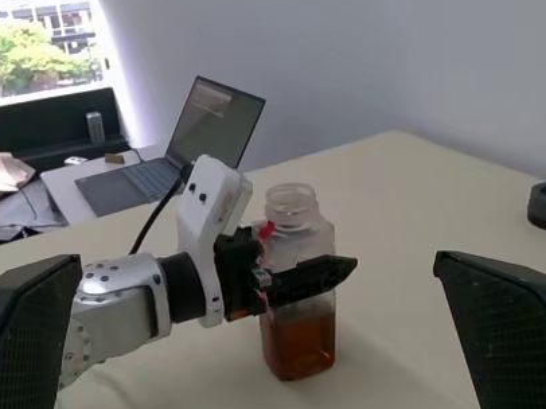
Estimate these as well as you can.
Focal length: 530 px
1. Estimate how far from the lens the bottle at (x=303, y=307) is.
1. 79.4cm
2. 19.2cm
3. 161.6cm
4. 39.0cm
4
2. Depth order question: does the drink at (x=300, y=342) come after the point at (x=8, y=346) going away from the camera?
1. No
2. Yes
2
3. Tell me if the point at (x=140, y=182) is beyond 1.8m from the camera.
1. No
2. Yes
1
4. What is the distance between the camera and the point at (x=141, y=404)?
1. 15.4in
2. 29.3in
1
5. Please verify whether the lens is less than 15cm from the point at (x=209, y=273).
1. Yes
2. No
2
